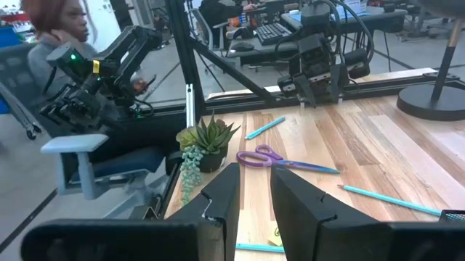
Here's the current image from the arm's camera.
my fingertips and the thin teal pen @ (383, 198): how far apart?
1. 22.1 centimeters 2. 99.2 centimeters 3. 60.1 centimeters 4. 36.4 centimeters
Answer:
4. 36.4 centimeters
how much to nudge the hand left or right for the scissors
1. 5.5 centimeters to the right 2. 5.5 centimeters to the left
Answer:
1. 5.5 centimeters to the right
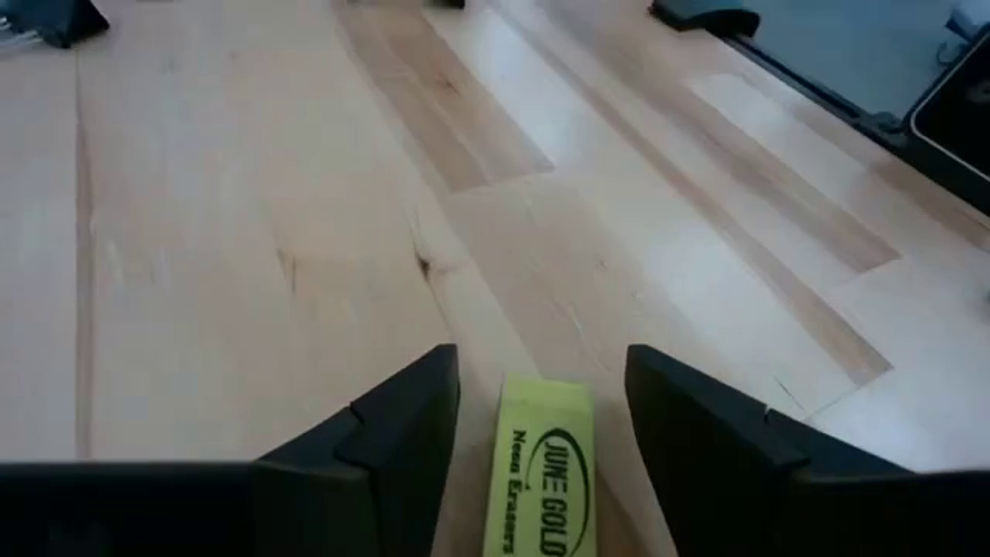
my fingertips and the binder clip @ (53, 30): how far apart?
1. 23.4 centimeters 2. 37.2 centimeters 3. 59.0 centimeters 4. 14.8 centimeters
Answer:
1. 23.4 centimeters
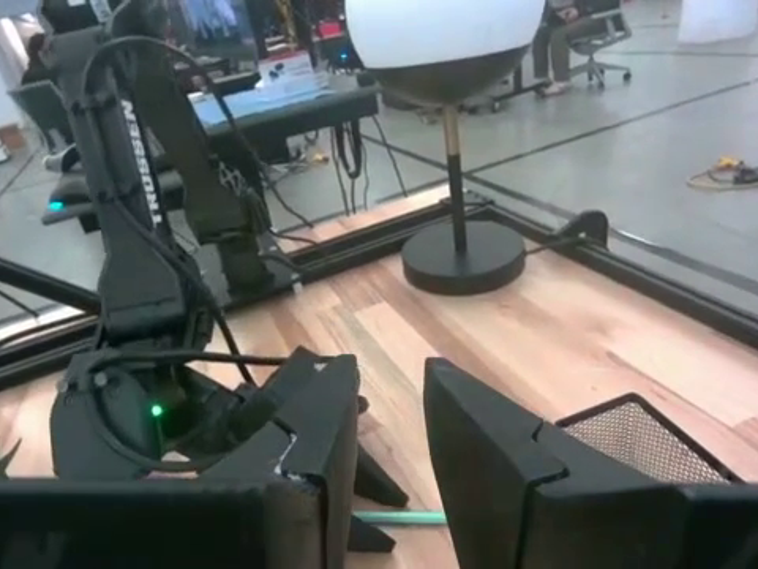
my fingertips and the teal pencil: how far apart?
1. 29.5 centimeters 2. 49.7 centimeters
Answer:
1. 29.5 centimeters
